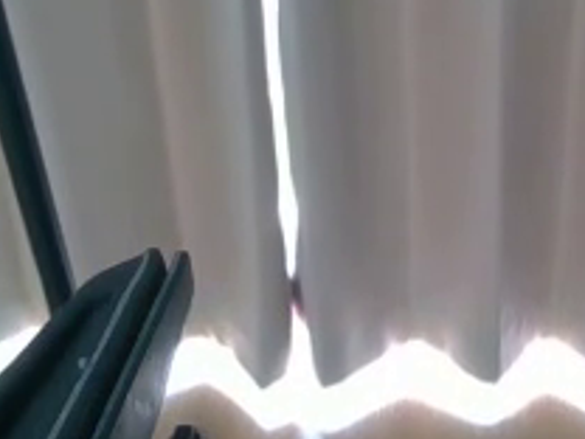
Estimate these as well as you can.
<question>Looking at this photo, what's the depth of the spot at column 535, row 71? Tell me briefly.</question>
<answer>85.2 cm.</answer>
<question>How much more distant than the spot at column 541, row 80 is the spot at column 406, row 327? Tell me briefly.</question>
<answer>Looks like 15.6 cm.</answer>
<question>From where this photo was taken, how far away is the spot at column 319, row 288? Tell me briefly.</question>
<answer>That's 99.9 cm.</answer>
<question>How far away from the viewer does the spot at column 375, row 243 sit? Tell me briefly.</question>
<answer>About 96.9 cm.</answer>
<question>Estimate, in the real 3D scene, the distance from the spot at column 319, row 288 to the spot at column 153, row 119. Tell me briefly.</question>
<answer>They're about 24.1 cm apart.</answer>
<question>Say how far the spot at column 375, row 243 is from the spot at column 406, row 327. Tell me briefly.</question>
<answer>Around 11.2 cm.</answer>
